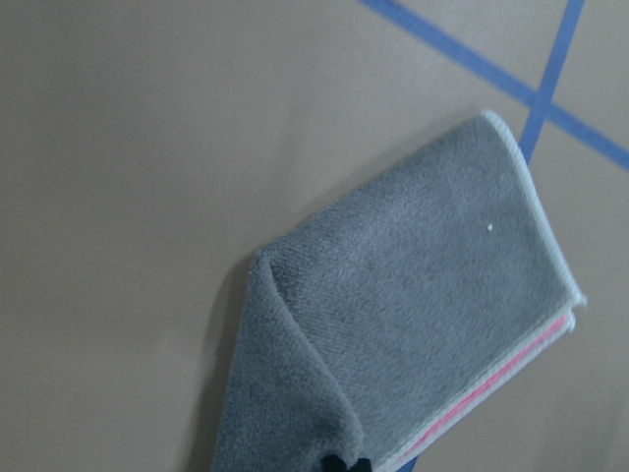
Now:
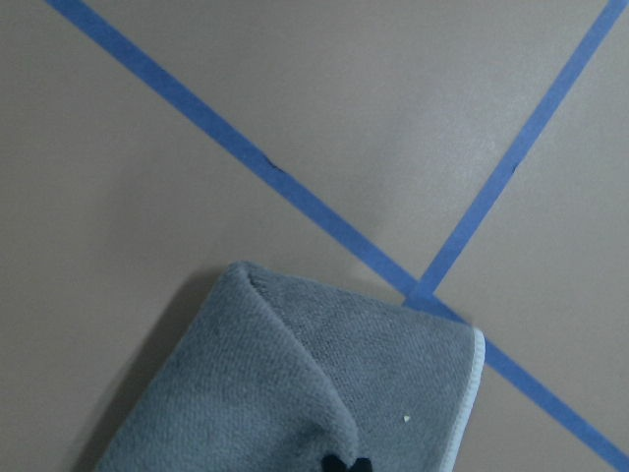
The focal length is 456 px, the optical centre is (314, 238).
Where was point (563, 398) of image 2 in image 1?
out of view
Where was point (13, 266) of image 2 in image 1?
[164, 171]
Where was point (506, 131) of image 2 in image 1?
out of view
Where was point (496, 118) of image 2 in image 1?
out of view
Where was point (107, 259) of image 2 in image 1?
[248, 146]
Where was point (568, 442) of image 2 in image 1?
out of view
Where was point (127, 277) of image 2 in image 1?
[270, 161]
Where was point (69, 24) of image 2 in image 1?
out of view
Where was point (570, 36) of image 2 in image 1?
out of view
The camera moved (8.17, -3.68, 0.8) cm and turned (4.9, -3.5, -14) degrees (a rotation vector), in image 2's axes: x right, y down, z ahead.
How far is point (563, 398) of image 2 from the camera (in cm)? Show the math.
Match in image 1: out of view, so can't triangulate
Estimated depth ≈ 24.6 cm
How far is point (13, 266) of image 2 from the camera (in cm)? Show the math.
Match in image 1: (164, 171)
Lens distortion: small
Corrected for the turn = (164, 171) rotated by (-4.9, 3.5, 14) degrees = (211, 181)
Disparity in x = 211 - 13 = 198 px
Pixels from centre = 211 - 314 = -103 px
Depth = (focal length · move right - pixels from centre · move ahead) / disparity = (456 · 8.17 - (-103) · 0.8) / 198 = (3725.52 - (-82.4)) / 198 = 3807.92 / 198 = 19.2 cm
